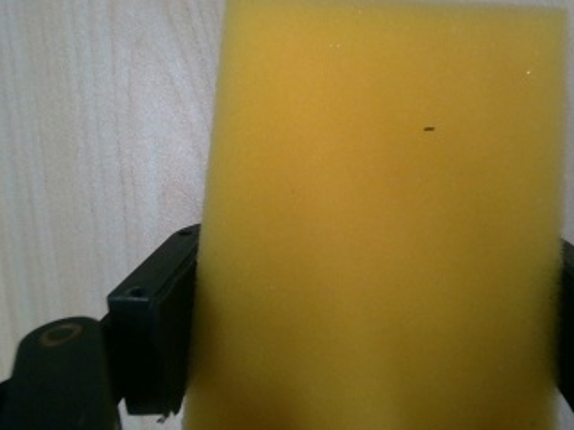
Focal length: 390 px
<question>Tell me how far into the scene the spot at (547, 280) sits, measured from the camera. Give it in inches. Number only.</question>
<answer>2.8</answer>
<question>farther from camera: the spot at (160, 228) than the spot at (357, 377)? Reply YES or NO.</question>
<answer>YES</answer>
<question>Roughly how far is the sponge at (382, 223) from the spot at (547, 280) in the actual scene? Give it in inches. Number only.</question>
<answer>1.3</answer>
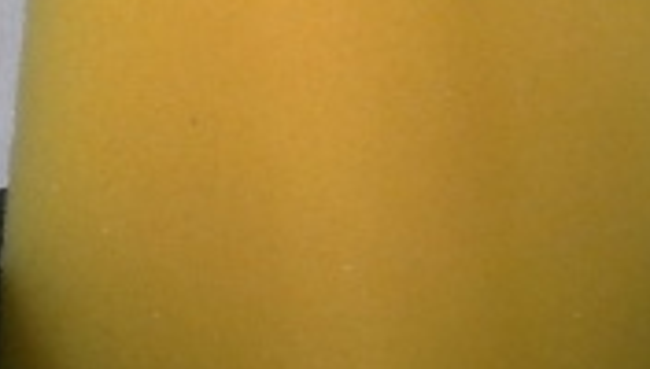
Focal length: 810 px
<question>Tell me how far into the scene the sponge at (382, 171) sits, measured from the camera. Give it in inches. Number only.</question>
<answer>2.8</answer>
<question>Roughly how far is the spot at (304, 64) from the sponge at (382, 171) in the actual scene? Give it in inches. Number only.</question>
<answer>0.5</answer>
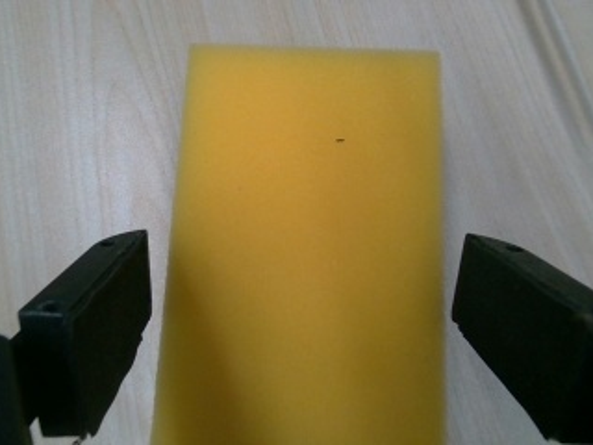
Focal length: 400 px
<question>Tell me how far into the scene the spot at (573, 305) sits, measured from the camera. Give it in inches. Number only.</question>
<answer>2.6</answer>
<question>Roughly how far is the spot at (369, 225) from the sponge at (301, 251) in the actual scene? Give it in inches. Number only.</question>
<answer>0.6</answer>
